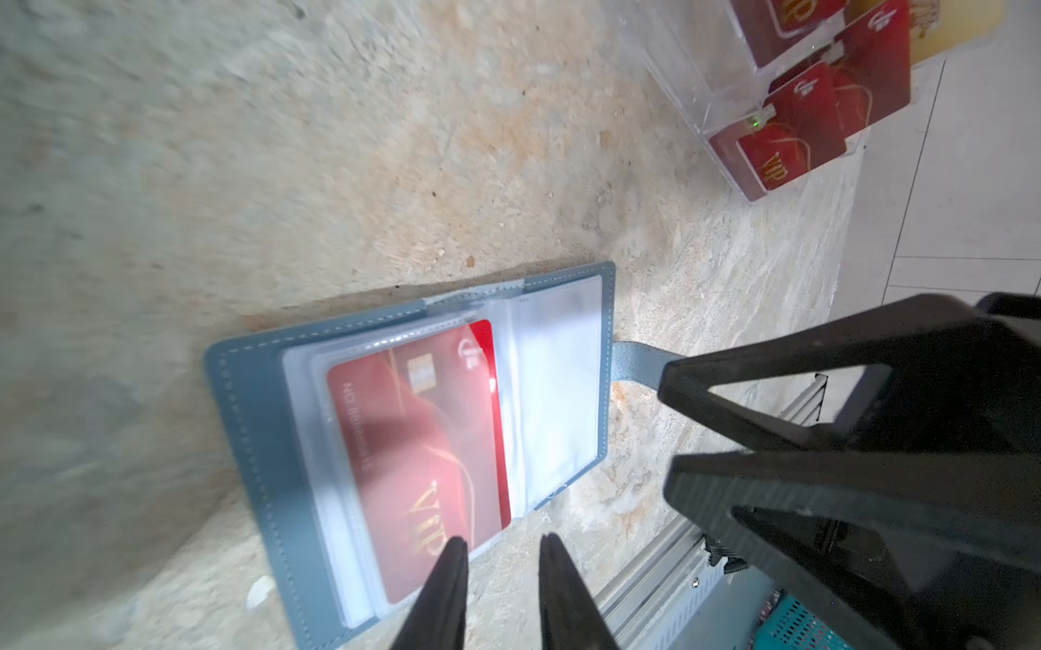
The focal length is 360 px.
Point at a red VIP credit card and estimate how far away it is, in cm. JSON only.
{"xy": [413, 396], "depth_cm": 11.5}
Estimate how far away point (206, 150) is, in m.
0.08
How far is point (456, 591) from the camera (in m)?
0.07
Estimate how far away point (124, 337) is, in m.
0.08
